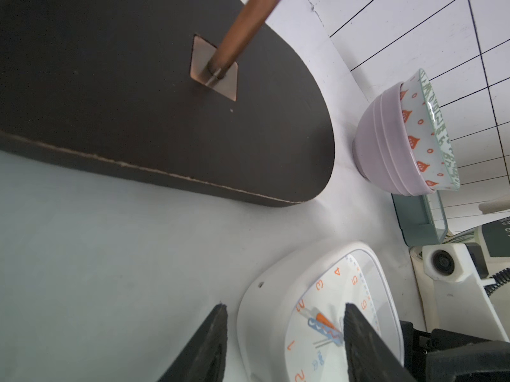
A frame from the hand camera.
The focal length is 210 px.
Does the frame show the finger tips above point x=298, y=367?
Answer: yes
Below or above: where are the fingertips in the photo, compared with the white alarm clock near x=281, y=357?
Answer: above
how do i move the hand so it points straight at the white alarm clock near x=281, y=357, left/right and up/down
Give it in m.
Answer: 0.000 m right, then 0.007 m down
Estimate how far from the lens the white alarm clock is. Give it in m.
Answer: 0.087 m
